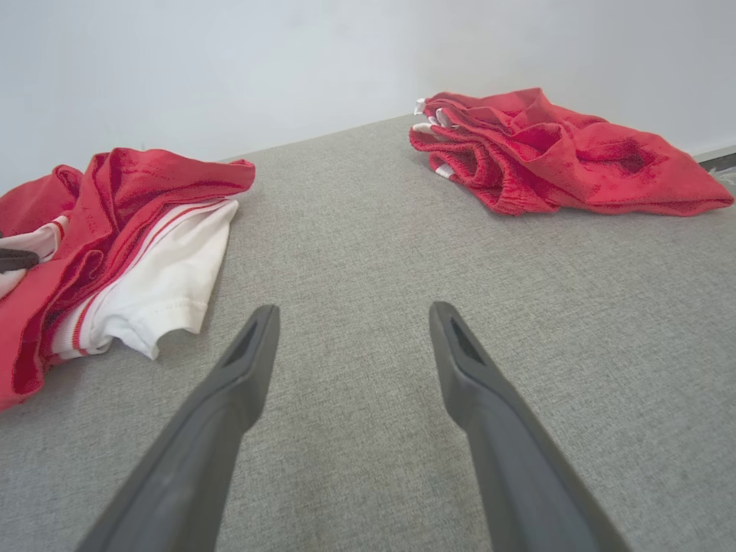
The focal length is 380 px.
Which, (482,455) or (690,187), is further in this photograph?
(690,187)

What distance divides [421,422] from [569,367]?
2.86 inches

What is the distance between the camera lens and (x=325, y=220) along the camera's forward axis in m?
0.268

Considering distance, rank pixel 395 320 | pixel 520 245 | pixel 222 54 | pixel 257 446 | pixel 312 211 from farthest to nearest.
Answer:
pixel 222 54 > pixel 312 211 > pixel 520 245 > pixel 395 320 > pixel 257 446

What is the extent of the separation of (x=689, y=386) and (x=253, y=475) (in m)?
0.188

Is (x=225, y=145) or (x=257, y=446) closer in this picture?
(x=257, y=446)

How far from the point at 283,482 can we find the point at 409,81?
2.043ft

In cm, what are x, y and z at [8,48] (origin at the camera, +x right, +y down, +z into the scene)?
(-45.3, -28.7, 46.5)

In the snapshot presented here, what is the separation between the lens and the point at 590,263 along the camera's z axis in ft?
0.688

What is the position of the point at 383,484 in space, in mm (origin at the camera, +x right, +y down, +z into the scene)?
(6, 80, 138)

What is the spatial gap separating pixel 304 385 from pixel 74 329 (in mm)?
119

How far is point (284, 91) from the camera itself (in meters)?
0.577

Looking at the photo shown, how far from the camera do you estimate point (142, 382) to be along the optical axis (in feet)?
0.587

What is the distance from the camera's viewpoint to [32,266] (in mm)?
211

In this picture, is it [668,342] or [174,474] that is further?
[668,342]

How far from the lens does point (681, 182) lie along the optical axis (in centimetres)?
23.0

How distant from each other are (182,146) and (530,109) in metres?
0.520

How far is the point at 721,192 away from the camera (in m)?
0.233

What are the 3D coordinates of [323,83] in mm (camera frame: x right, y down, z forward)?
(-66, -290, 586)

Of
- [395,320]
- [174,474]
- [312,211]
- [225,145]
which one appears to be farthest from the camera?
[225,145]

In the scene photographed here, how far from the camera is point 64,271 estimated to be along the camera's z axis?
200 millimetres

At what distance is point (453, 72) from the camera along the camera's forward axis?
24.64 inches

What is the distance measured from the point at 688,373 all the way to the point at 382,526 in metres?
0.147
